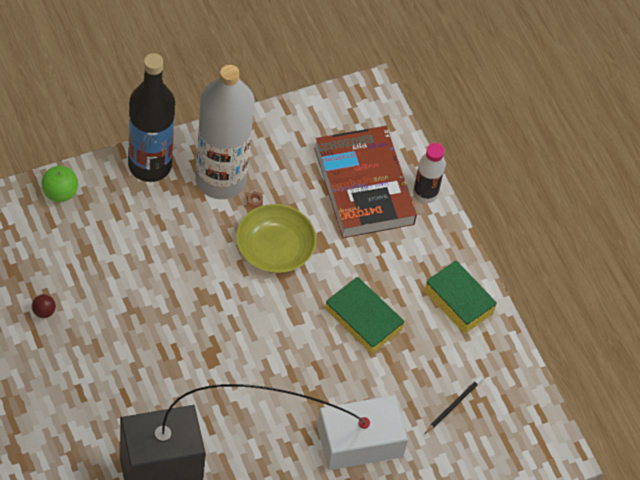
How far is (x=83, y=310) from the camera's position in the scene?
3680 mm

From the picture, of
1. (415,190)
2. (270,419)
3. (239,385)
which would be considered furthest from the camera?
(415,190)

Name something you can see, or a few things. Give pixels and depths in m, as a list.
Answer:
- pencil (454, 404): 3.638 m
- bottle (429, 174): 3.769 m

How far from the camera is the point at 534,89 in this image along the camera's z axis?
516.8cm

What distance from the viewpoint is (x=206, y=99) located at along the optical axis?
3.620 m

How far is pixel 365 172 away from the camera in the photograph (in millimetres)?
3830

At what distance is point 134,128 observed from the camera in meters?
3.702

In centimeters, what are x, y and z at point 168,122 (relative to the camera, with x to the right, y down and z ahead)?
(-25.0, -19.4, 368.8)

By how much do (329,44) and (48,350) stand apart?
1.738 metres

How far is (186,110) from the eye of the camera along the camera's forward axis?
5.055 meters

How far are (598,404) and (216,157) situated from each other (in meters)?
1.383

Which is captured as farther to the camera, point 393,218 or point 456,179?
point 456,179

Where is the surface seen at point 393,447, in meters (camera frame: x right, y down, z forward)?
(0.117, 0.330, 3.546)

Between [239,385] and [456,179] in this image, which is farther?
[456,179]

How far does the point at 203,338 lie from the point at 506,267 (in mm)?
1380

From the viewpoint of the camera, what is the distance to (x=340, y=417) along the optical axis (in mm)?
3544

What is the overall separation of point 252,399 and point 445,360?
0.330m

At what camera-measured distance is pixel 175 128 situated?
388.3 cm
